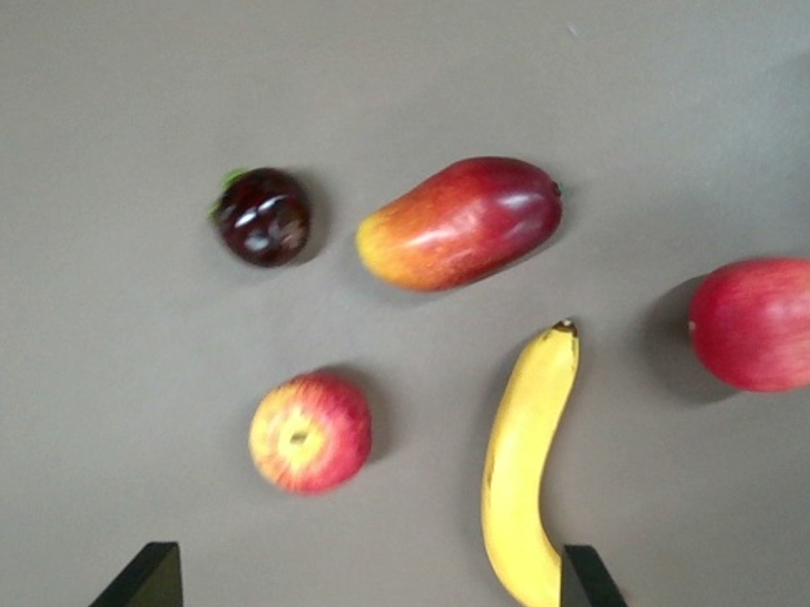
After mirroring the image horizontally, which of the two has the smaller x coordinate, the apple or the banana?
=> The banana
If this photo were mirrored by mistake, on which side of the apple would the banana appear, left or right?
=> Left
